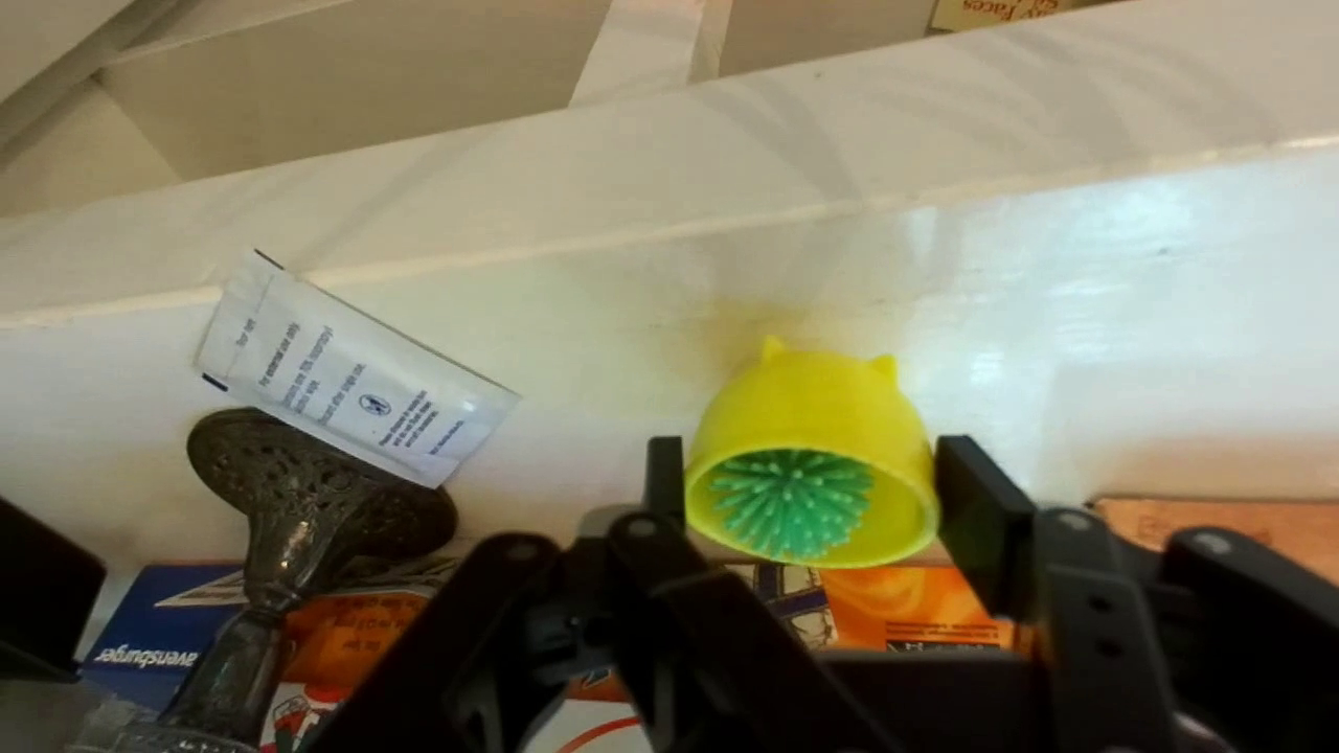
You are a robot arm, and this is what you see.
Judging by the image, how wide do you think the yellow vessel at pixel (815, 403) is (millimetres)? 47 millimetres.
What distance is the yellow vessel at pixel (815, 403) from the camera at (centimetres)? 14.9 centimetres.
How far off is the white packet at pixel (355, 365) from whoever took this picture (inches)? 8.2 inches.
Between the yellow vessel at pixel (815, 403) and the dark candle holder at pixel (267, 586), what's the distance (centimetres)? 18.8 centimetres.
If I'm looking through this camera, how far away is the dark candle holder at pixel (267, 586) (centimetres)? 23.8 centimetres.
